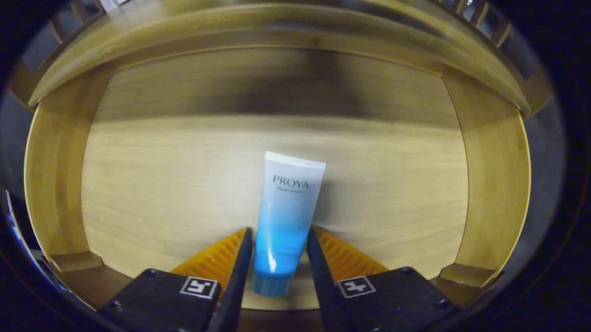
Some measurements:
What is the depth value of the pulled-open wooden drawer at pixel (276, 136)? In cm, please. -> ~16.0 centimetres
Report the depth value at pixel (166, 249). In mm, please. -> ~136 millimetres
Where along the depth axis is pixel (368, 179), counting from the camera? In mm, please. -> ~163 millimetres
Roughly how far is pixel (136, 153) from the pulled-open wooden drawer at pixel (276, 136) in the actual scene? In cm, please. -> ~14.5 centimetres
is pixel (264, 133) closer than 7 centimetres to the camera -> Nope
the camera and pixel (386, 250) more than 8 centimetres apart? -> Yep
